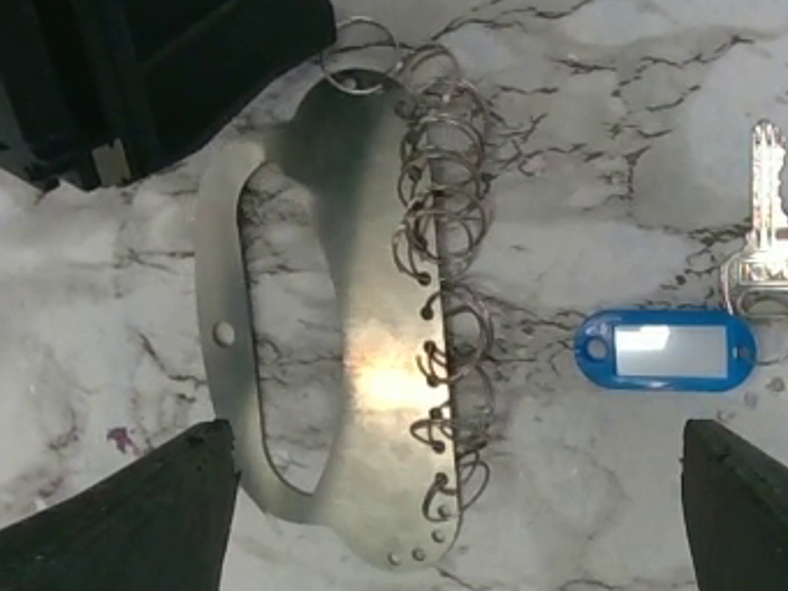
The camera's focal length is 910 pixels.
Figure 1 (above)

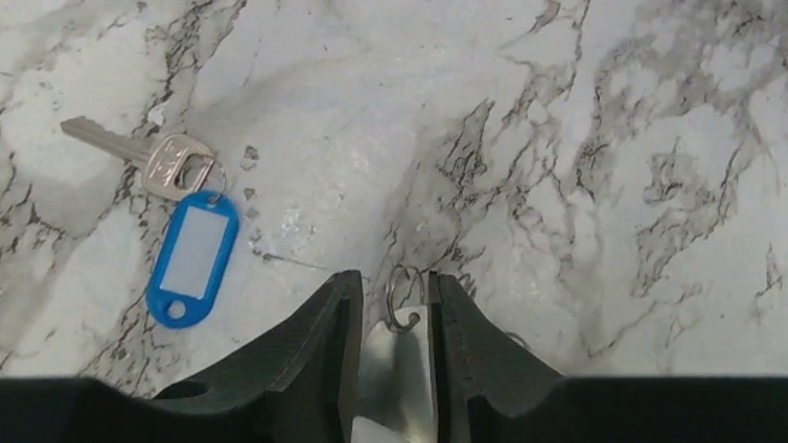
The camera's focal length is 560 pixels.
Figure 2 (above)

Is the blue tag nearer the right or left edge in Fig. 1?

right

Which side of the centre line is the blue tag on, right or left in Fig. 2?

left

